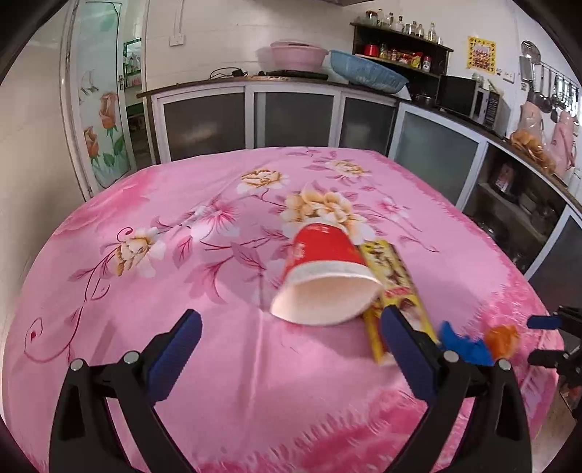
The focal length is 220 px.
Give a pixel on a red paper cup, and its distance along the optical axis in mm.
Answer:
(323, 269), 151 mm

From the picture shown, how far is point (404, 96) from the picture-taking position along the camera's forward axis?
1.321 meters

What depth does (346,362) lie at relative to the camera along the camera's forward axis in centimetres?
15.8

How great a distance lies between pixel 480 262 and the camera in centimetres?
26.3

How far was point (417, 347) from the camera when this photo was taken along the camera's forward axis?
7.0 cm

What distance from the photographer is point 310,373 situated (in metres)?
0.151

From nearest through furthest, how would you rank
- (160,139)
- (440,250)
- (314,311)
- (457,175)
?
(314,311)
(440,250)
(160,139)
(457,175)

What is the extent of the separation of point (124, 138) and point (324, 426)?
7.355 ft

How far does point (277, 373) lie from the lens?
149 millimetres

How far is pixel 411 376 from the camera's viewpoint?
6.8 centimetres

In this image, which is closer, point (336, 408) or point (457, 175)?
point (336, 408)

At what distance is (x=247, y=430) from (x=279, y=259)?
17.1 cm

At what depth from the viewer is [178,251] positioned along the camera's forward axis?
227 millimetres

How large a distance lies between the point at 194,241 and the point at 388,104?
1405 mm

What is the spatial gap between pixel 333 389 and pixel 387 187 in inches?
15.25

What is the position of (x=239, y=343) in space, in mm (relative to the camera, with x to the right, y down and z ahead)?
(-40, 77, 164)

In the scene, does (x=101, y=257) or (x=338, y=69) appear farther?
(x=338, y=69)

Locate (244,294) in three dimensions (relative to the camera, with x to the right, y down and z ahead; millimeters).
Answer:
(-42, 43, 203)
